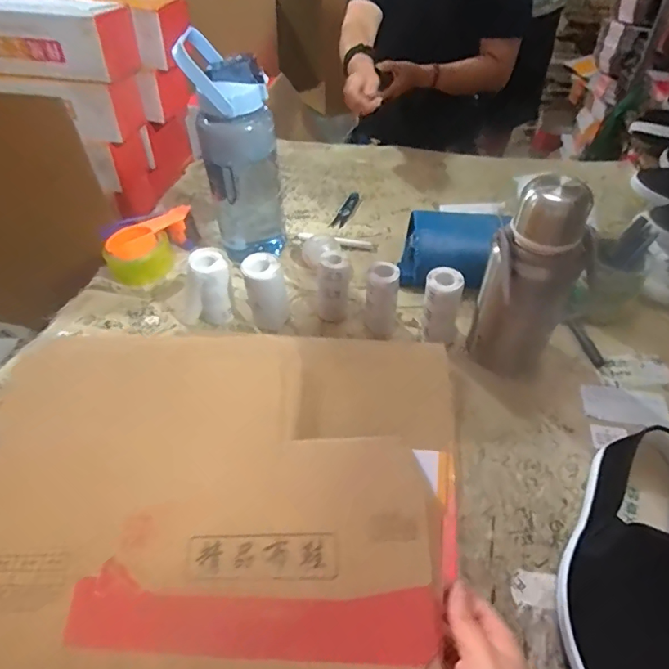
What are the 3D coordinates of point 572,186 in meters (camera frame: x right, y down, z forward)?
(0.232, -0.145, 0.461)

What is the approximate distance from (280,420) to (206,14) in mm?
1605

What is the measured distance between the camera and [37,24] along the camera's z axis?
85.0 centimetres

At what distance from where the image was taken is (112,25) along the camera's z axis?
0.931m

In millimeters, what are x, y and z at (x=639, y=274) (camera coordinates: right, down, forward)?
(407, -80, 631)

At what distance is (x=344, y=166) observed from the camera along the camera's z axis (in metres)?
1.053

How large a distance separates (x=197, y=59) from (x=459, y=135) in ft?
3.955

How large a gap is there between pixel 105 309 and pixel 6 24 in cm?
60.0

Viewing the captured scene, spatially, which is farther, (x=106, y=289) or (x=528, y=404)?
(x=106, y=289)

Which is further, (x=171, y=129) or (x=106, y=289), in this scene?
(x=171, y=129)

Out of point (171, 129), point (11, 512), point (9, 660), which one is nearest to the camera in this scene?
point (9, 660)

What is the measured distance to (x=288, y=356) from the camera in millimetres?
450

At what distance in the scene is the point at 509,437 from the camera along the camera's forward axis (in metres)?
0.560

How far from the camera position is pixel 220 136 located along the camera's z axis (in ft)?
2.171

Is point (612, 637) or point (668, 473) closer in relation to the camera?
point (612, 637)

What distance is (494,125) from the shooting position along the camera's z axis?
1.658 m

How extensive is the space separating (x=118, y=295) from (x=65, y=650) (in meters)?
0.506

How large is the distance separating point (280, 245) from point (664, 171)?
0.752m

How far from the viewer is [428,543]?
0.365 m

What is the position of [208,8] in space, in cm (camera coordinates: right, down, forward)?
(-40.7, -105.0, 152.1)

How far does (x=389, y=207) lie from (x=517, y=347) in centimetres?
41.7

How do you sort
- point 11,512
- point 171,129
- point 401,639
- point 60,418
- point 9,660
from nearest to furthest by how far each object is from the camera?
point 401,639, point 9,660, point 11,512, point 60,418, point 171,129

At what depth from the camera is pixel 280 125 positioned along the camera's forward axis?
65.64 inches
